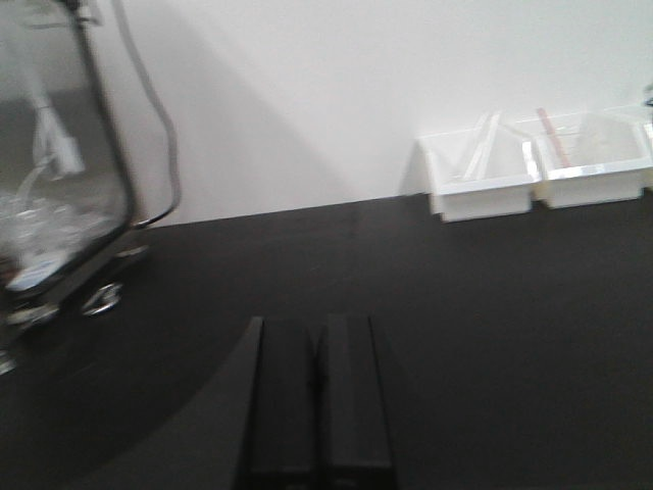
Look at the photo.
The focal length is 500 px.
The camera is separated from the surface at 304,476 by 3 in.
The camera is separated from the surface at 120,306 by 28 in.
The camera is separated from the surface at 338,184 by 40 in.
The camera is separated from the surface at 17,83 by 28 in.
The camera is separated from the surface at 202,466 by 3 in.
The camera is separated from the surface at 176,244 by 37 in.
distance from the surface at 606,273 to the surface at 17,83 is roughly 31 in
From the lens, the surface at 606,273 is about 22 in away.
